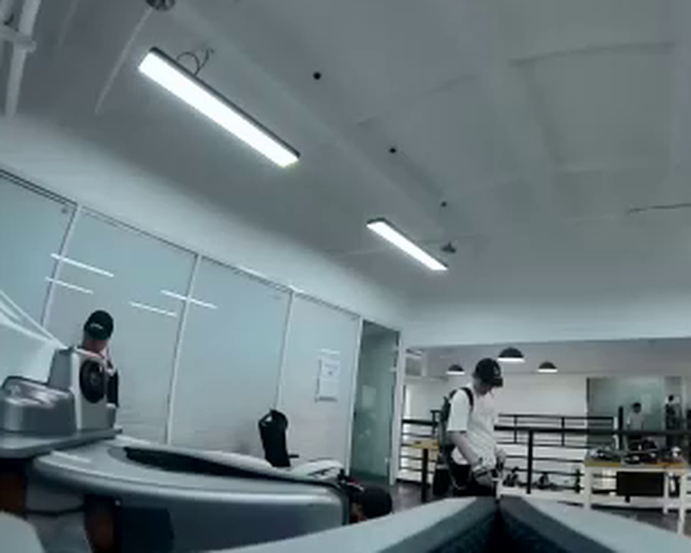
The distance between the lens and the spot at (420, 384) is 17.1 feet.
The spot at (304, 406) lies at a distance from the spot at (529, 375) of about 12.1 feet.
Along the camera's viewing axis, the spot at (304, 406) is 12.4 feet out.
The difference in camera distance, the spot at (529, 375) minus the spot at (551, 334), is 4.2 feet.
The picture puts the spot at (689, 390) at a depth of 10.9 feet.
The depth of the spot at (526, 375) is 16.4 feet.
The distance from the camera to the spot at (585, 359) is 14.5 feet.
